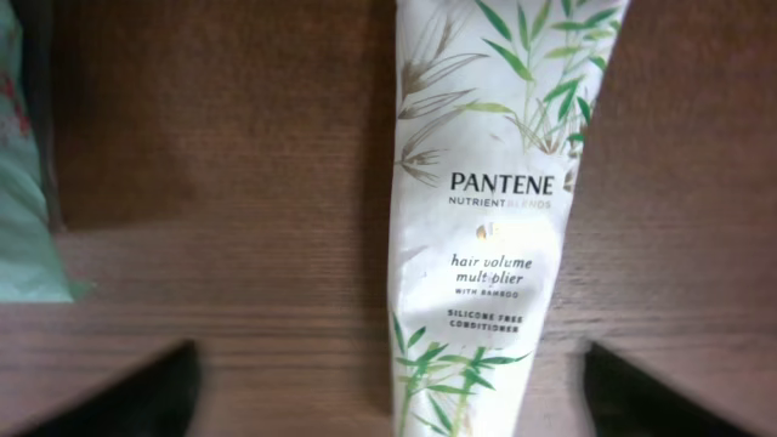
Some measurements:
Prompt: What is the depth gap between the gripper fingertips and the green packet, along the approach direction only? In centimetres, please. Answer in a sentence.
Response: The green packet is 3.6 centimetres ahead.

Prompt: can u tell if the green packet is left or right of gripper
Tell me briefly.
Response: Left, as far as I can tell.

